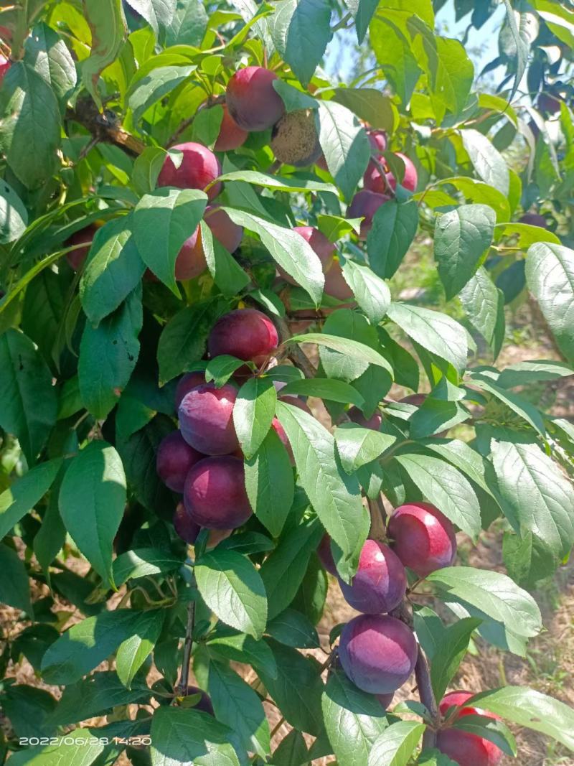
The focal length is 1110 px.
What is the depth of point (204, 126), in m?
0.833
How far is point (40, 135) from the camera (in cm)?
79.3
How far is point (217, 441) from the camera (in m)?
0.745
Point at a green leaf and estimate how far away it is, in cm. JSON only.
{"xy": [326, 479], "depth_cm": 70.2}
